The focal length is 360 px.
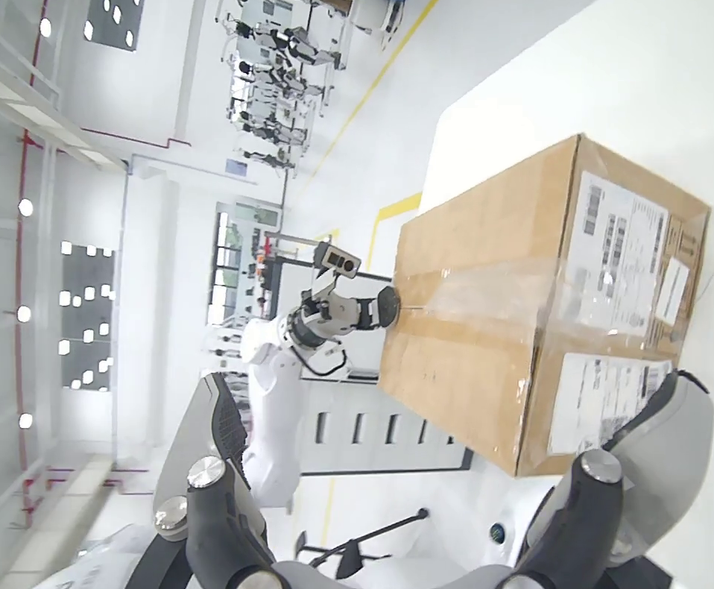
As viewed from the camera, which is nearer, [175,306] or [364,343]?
[364,343]

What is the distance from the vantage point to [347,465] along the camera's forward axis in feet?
4.082

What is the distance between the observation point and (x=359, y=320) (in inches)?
20.48

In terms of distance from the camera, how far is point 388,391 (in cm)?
48.0

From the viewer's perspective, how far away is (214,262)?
561.5 cm

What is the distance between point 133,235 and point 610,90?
6080 mm

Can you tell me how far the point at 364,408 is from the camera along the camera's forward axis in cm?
122.6

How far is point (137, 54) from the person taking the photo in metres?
4.864

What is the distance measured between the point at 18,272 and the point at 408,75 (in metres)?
5.261

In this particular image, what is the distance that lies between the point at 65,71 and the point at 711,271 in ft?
21.296

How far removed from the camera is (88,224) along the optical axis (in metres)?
5.269

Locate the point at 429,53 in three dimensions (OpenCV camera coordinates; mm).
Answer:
(513, -1710, 2632)

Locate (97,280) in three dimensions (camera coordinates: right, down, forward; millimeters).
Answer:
(-3645, -148, 5324)

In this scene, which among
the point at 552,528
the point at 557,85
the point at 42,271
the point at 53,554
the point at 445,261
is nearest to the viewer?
the point at 552,528

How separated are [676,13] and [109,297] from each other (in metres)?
6.368

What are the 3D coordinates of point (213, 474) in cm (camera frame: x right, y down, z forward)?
(-3.4, 4.3, 8.3)

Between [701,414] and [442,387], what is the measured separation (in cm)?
29.1

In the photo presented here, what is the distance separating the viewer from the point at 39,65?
4.337m

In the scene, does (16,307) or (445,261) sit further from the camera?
(16,307)

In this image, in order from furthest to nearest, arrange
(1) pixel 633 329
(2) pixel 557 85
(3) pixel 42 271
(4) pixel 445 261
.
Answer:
1. (3) pixel 42 271
2. (2) pixel 557 85
3. (4) pixel 445 261
4. (1) pixel 633 329

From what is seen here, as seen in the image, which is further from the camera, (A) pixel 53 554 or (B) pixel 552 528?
(A) pixel 53 554

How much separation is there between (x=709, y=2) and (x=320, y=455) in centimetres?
134.8

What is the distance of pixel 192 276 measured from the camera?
5.619m
